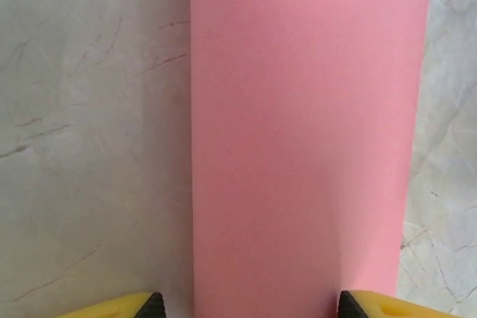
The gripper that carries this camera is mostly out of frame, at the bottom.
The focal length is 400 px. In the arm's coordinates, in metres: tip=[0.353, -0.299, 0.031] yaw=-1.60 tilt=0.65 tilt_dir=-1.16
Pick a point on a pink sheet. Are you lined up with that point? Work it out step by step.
Pink sheet: pixel (309, 9)
Spot straight below the gripper: (249, 310)
Offset right in the image ≈ 0.016 m
Offset up in the image ≈ 0.067 m
Image right, in the arm's axes = (cos(yaw), sin(yaw)) = (cos(-1.60), sin(-1.60)) = (-0.029, -1.000)
Image up, in the arm's axes = (-sin(yaw), cos(yaw)) = (1.000, -0.029)
Move = offset right * image right + offset up * image up = 0.016 * (-0.029, -1.000) + 0.067 * (1.000, -0.029) = (0.067, -0.018) m
Target = tip + move = (0.353, -0.299) + (0.067, -0.018) = (0.420, -0.317) m
Distance to move = sqrt(0.067^2 + (-0.018)^2) = 0.069 m
Lined up (within 0.02 m)? 0.069 >= 0.02, so no
